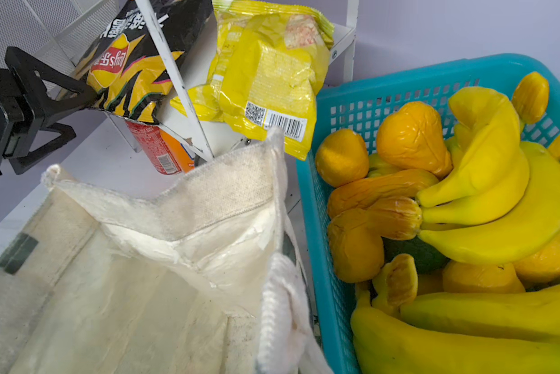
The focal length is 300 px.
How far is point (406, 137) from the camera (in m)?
0.32
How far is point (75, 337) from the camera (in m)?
0.17
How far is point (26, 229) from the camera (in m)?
0.15
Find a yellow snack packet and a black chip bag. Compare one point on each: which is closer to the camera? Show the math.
Yellow snack packet: pixel (270, 65), depth ≈ 23.5 cm
Black chip bag: pixel (120, 65), depth ≈ 30.6 cm
Comparison: 23.5 < 30.6
Answer: yellow snack packet
